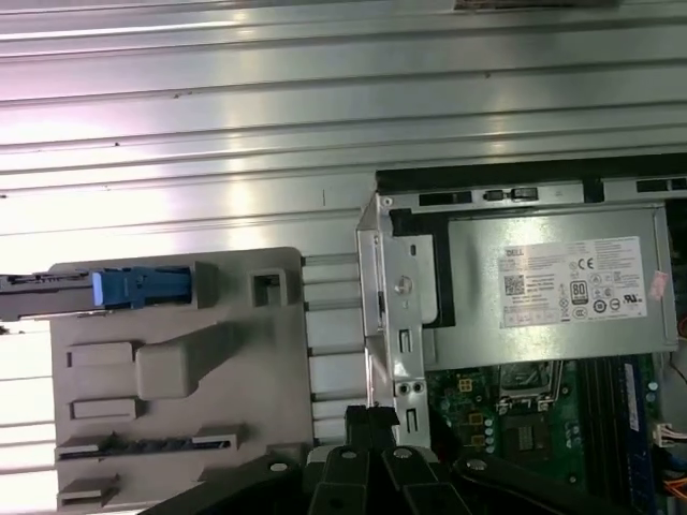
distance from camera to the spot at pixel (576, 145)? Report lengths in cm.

about 38.9 cm

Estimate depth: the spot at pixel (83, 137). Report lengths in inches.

about 14.9 in

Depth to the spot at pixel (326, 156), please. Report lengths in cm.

about 38.2 cm

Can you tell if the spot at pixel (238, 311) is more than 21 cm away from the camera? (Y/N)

Y

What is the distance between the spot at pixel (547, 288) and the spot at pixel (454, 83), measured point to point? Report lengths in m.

about 0.244 m

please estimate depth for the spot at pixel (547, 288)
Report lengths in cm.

about 22.1 cm

